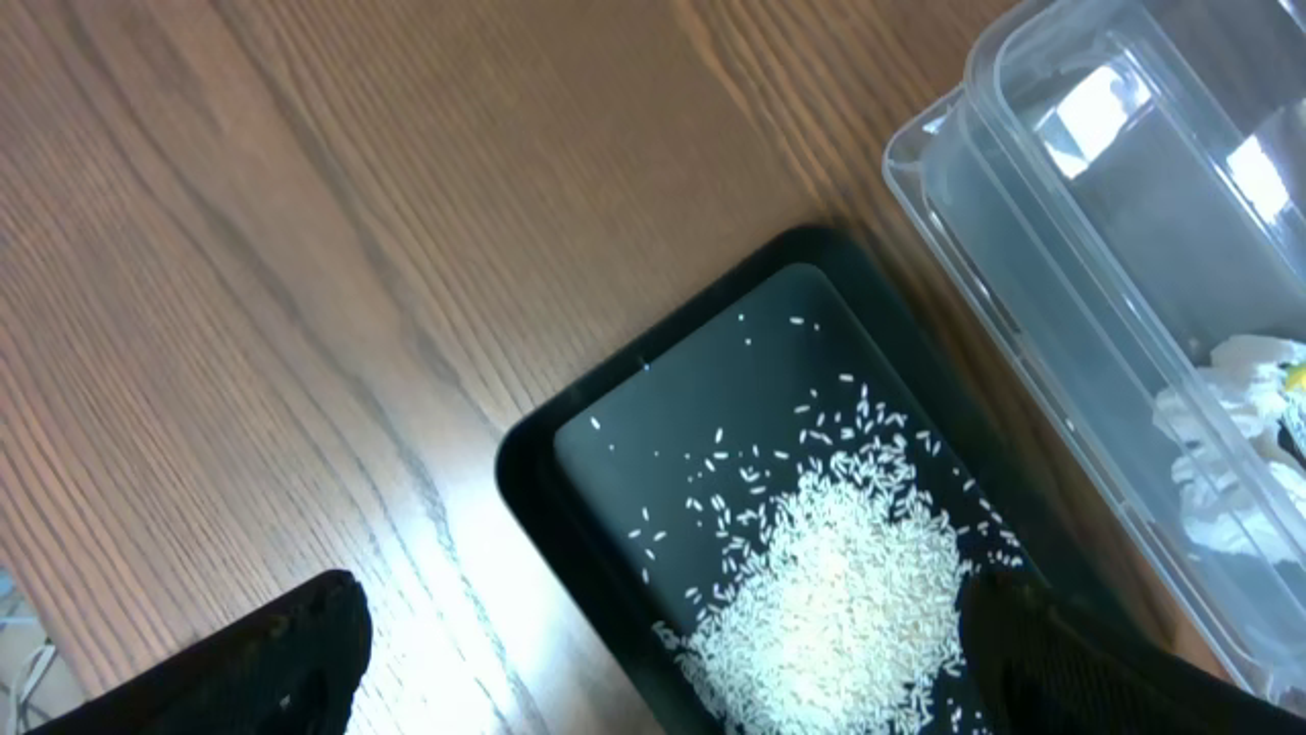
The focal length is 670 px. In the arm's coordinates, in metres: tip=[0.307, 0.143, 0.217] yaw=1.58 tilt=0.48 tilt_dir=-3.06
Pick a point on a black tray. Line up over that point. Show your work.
Black tray: at (605, 456)
Where the gripper would land: (671, 450)
Error right in the image ≈ -0.033 m
Error up in the image ≈ -0.004 m
Image right, in the arm's axes = (cos(yaw), sin(yaw)) = (cos(1.58), sin(1.58)) = (-0.009, 1.000)
Image up, in the arm's axes = (-sin(yaw), cos(yaw)) = (-1.000, -0.009)
Move = error right × image right + error up × image up = -0.033 × (-0.009, 1.000) + (-0.004) × (-1.000, -0.009) = (0.004, -0.033) m
New position = tip + move = (0.307, 0.143) + (0.004, -0.033) = (0.311, 0.110) m
Length of the move = √(0.004² + (-0.033)²) = 0.033 m
Already lined up (within 0.02 m)? 0.033 ≥ 0.02, so no
